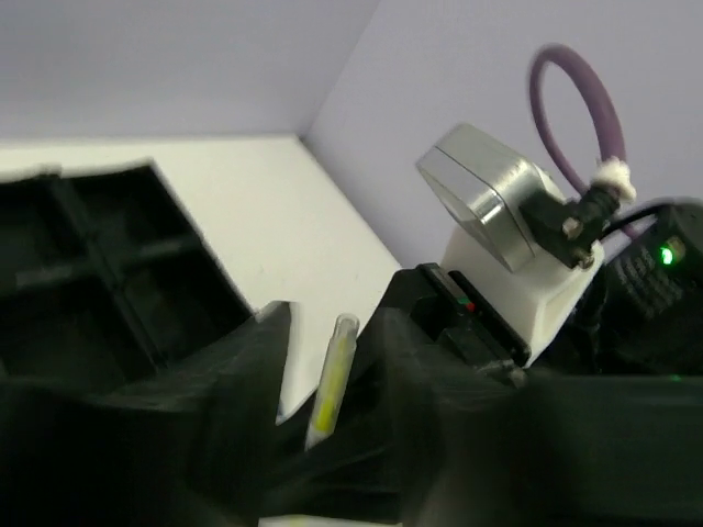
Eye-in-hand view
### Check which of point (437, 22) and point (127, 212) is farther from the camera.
point (437, 22)

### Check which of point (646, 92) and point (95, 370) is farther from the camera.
point (646, 92)

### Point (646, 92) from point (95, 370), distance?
76 cm

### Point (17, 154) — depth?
57 cm

